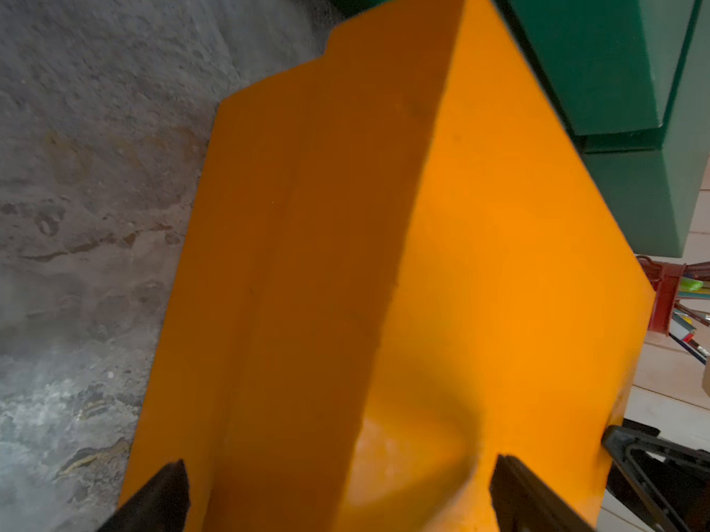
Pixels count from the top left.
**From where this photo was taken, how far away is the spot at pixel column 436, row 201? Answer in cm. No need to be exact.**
7 cm

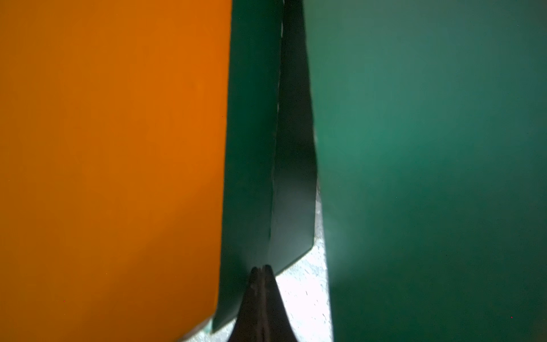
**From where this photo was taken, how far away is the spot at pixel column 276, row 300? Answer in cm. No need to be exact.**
7 cm

